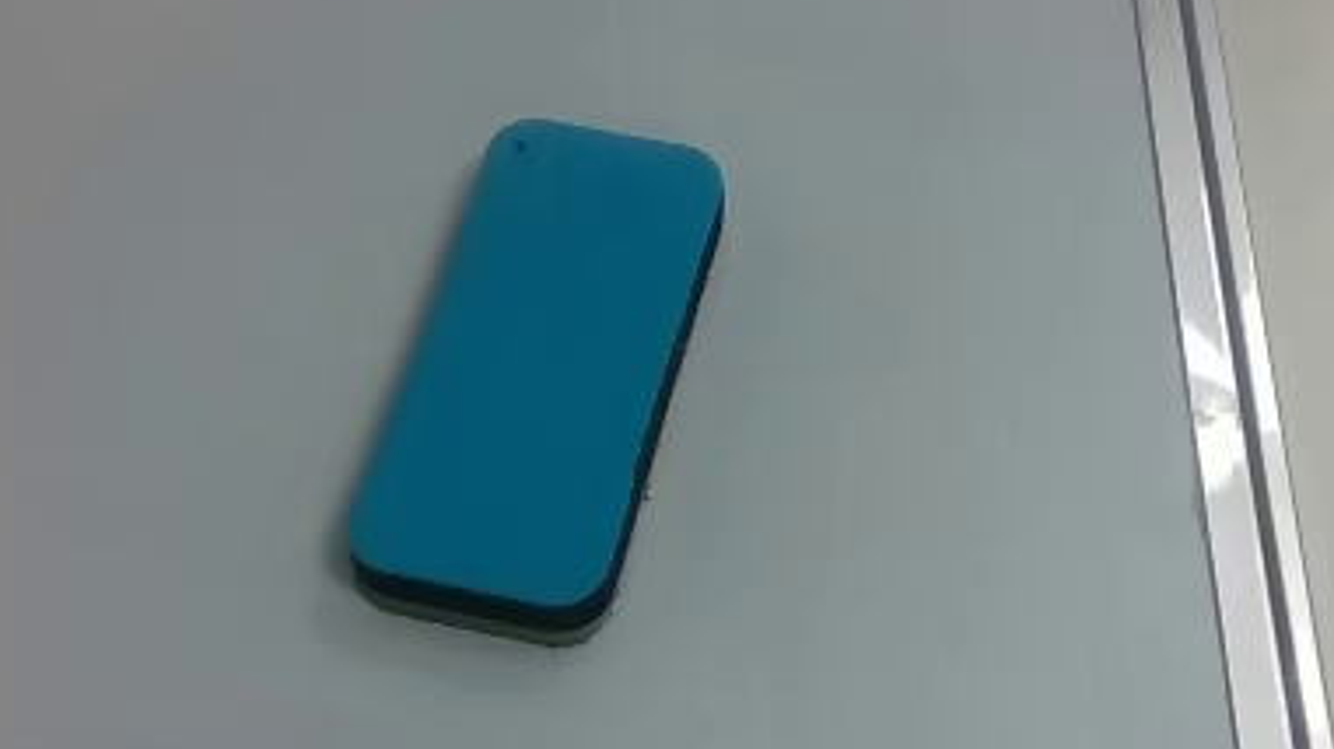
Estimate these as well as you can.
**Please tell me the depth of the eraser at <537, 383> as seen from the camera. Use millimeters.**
405 mm.

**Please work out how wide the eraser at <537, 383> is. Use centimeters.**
5.1 cm.

